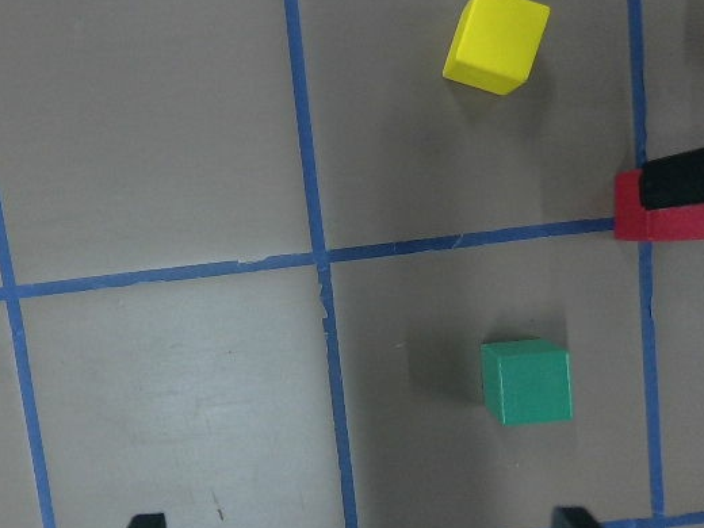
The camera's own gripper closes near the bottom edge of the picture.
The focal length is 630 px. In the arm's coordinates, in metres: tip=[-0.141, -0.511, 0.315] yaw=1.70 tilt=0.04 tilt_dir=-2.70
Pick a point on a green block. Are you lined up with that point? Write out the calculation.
Green block: pixel (525, 374)
Spot straight below the gripper: (330, 343)
Error right in the image ≈ 0.131 m
Error up in the image ≈ -0.015 m
Image right, in the arm's axes = (cos(yaw), sin(yaw)) = (cos(1.70), sin(1.70)) = (-0.129, 0.992)
Image up, in the arm's axes = (-sin(yaw), cos(yaw)) = (-0.992, -0.129)
Move = error right · image right + error up · image up = 0.131 · (-0.129, 0.992) + (-0.015) · (-0.992, -0.129) = (-0.002, 0.132) m
Goal = tip + move = (-0.141, -0.511) + (-0.002, 0.132) = (-0.143, -0.379) m
Length of the move = √((-0.002)² + 0.132²) = 0.132 m
Lined up (within 0.02 m)? 0.132 ≥ 0.02, so no
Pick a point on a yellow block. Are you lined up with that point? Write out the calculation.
Yellow block: pixel (498, 33)
Spot straight below the gripper: (330, 343)
Error right in the image ≈ 0.110 m
Error up in the image ≈ 0.208 m
Image right, in the arm's axes = (cos(yaw), sin(yaw)) = (cos(1.70), sin(1.70)) = (-0.129, 0.992)
Image up, in the arm's axes = (-sin(yaw), cos(yaw)) = (-0.992, -0.129)
Move = error right · image right + error up · image up = 0.110 · (-0.129, 0.992) + 0.208 · (-0.992, -0.129) = (-0.221, 0.082) m
Goal = tip + move = (-0.141, -0.511) + (-0.221, 0.082) = (-0.362, -0.429) m
Length of the move = √((-0.221)² + 0.082²) = 0.236 m
Lined up (within 0.02 m)? 0.236 ≥ 0.02, so no
